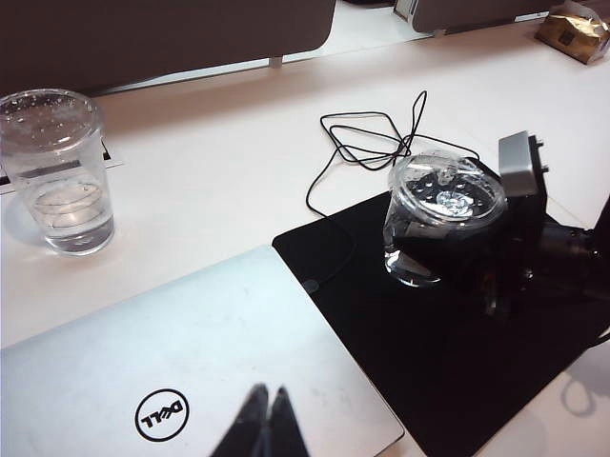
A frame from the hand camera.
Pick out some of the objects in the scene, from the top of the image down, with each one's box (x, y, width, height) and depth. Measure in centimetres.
gold foil package: [536, 0, 74, 64], 93.9 cm
black mat: [273, 193, 337, 264], 42.0 cm
silver Dell laptop: [1, 247, 403, 210], 36.7 cm

